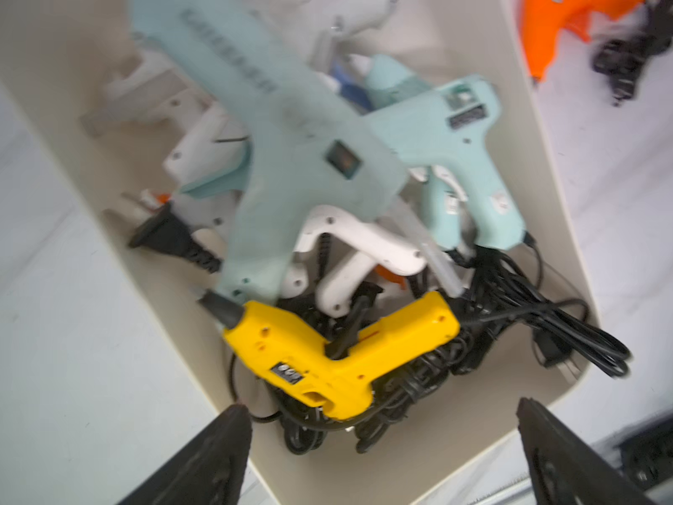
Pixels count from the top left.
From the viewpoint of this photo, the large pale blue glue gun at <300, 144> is 5.5 in away.
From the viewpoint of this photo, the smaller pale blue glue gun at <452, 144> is 6.6 in away.
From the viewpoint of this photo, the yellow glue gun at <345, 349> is 6.8 in away.
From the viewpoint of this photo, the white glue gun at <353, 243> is 7.0 in away.
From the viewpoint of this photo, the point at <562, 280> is 7.6 in away.
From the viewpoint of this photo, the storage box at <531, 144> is 6.7 in away.
